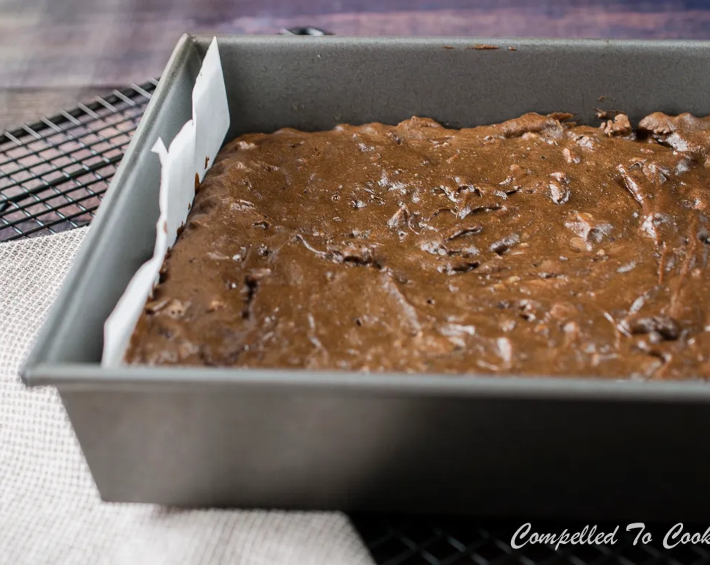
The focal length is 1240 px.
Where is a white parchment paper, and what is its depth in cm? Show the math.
Position in the image: (172, 194)
Opposite edges: (110, 364), (215, 38)
Size in pixels = √((215 - 110)² + (364 - 38)²) = 342 px
Real size ≈ 13.0 cm
Depth = focal length · real size / size in pixels = 1240 · 13.0 / 342 = 47.1 cm
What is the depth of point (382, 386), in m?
0.370
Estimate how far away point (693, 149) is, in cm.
50.9
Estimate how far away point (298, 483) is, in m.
0.407
